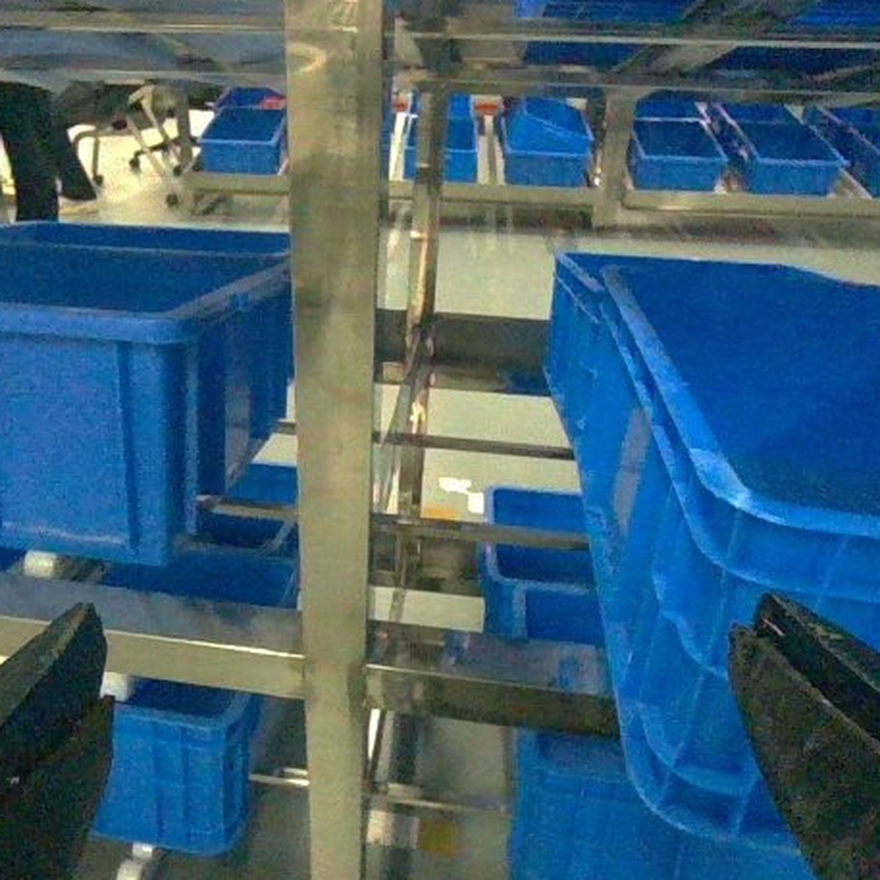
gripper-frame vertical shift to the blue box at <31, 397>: Down: 15.5 cm.
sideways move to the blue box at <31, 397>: Left: 21.1 cm.
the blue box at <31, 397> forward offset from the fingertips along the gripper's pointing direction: 35.5 cm.
